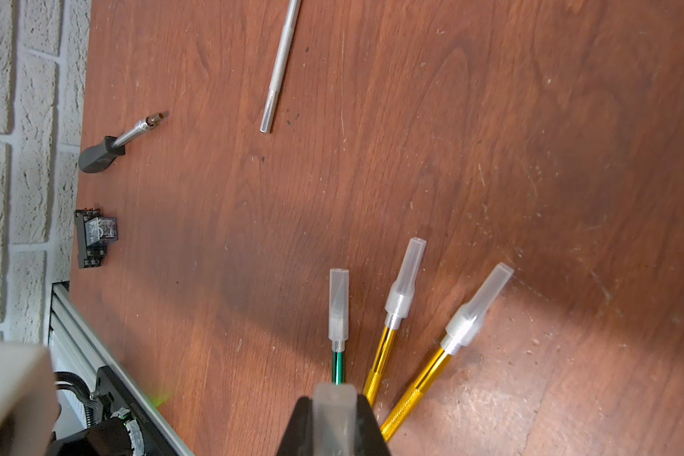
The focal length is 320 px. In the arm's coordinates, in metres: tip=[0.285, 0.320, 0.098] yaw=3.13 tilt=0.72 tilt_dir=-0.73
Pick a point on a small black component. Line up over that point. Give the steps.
Small black component: pixel (95, 226)
Spot straight below the gripper: (426, 337)
Offset right in the picture ≈ -0.390 m
Offset up in the picture ≈ 0.055 m
Picture right, in the arm's axes = (cos(yaw), sin(yaw)) = (cos(3.13), sin(3.13)) = (-1.000, 0.012)
Picture up, in the arm's axes = (-sin(yaw), cos(yaw)) = (-0.012, -1.000)
Move = offset right × picture right + offset up × picture up = -0.390 × (-1.000, 0.012) + 0.055 × (-0.012, -1.000) = (0.389, -0.060) m
Goal = tip + move = (0.285, 0.320) + (0.389, -0.060) = (0.674, 0.260) m
Distance to move = √(0.389² + (-0.060)²) = 0.394 m
Lined up already (within 0.02 m)? 0.394 ≥ 0.02, so no
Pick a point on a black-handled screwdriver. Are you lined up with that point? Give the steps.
Black-handled screwdriver: pixel (98, 156)
Spot straight below the gripper: (426, 337)
Offset right in the picture ≈ -0.381 m
Offset up in the picture ≈ 0.132 m
Picture right, in the arm's axes = (cos(yaw), sin(yaw)) = (cos(3.13), sin(3.13)) = (-1.000, 0.012)
Picture up, in the arm's axes = (-sin(yaw), cos(yaw)) = (-0.012, -1.000)
Move = offset right × picture right + offset up × picture up = -0.381 × (-1.000, 0.012) + 0.132 × (-0.012, -1.000) = (0.379, -0.137) m
Goal = tip + move = (0.285, 0.320) + (0.379, -0.137) = (0.664, 0.183) m
Distance to move = √(0.379² + (-0.137)²) = 0.403 m
Lined up (within 0.02 m)? 0.403 ≥ 0.02, so no
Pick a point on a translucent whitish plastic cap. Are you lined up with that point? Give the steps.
Translucent whitish plastic cap: pixel (467, 321)
Spot straight below the gripper: (426, 337)
Offset right in the picture ≈ 0.022 m
Offset up in the picture ≈ 0.012 m
Picture right, in the arm's axes = (cos(yaw), sin(yaw)) = (cos(3.13), sin(3.13)) = (-1.000, 0.012)
Picture up, in the arm's axes = (-sin(yaw), cos(yaw)) = (-0.012, -1.000)
Move = offset right × picture right + offset up × picture up = 0.022 × (-1.000, 0.012) + 0.012 × (-0.012, -1.000) = (-0.022, -0.012) m
Goal = tip + move = (0.285, 0.320) + (-0.022, -0.012) = (0.263, 0.308) m
Distance to move = √((-0.022)² + (-0.012)²) = 0.025 m
Lined up (within 0.02 m)? 0.025 ≥ 0.02, so no
